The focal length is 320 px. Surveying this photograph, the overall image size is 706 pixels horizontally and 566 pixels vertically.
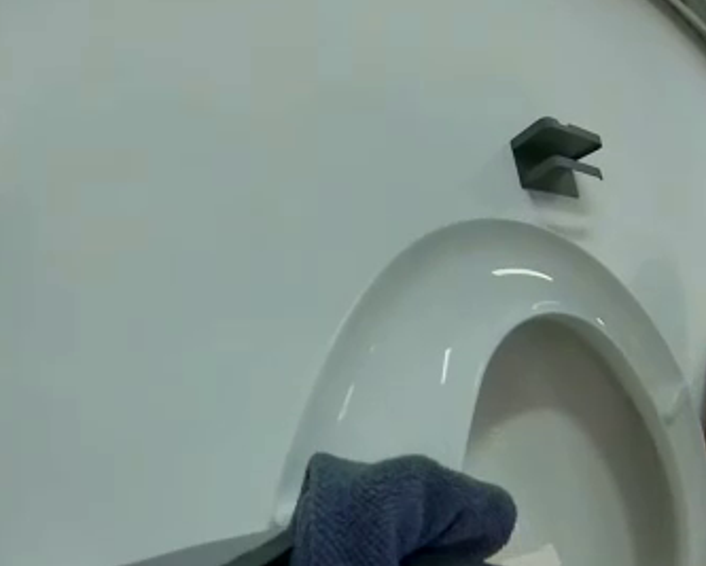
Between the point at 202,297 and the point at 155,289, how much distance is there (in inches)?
2.59

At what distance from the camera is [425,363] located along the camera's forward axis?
0.166 meters

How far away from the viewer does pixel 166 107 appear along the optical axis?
44.6 cm

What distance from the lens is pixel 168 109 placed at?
17.56 inches

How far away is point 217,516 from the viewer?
336 mm

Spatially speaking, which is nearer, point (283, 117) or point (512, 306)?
point (512, 306)

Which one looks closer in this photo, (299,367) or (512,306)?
(512,306)

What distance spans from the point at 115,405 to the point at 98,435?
5.3 centimetres

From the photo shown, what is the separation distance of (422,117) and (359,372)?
0.532 metres

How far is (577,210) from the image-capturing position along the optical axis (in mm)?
628

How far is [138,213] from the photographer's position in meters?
0.403

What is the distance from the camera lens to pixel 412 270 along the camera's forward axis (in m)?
0.180

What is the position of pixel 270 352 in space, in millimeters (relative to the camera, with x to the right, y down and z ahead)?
(-110, 90, 409)

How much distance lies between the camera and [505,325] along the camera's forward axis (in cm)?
18.5

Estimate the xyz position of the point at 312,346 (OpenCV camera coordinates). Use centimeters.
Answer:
(-5.4, 8.4, 42.5)

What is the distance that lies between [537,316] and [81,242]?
530mm

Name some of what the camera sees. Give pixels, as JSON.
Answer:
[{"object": "dark blue woven cloth", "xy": [380, 552]}]

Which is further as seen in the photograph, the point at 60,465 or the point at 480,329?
the point at 60,465
